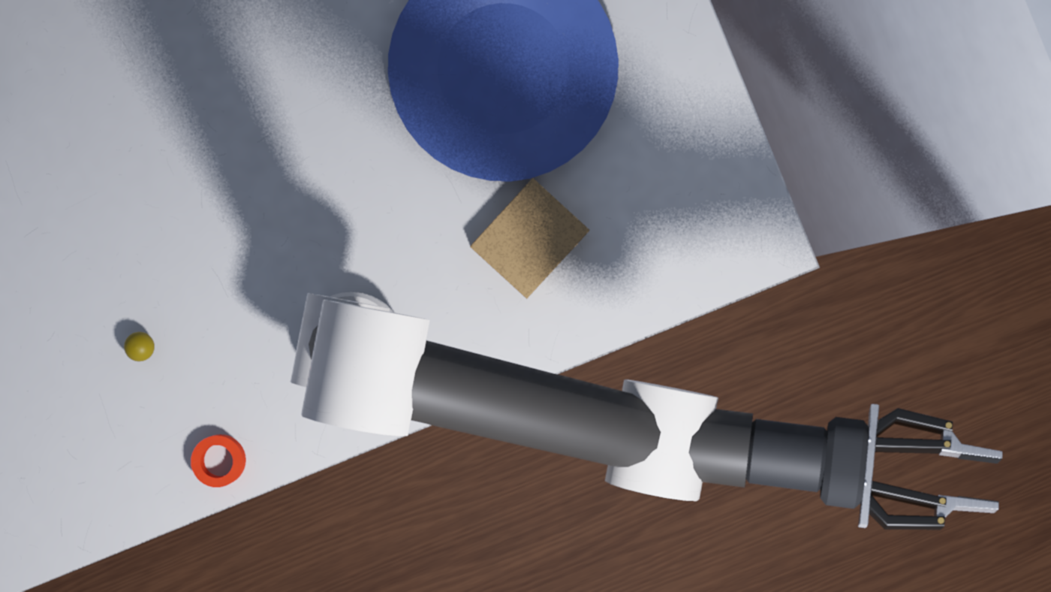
**What is the depth value of the ball at column 139, row 346?
Options: 290 cm | 146 cm**
146 cm

**What is the depth value of the plate at column 503, row 82?
Options: 45 cm | 149 cm | 82 cm | 25 cm**
149 cm

**Which is nearer to the camera, would you say: pixel column 864, row 339 or the box at column 529, row 238?
Options: the box at column 529, row 238 | pixel column 864, row 339**
the box at column 529, row 238

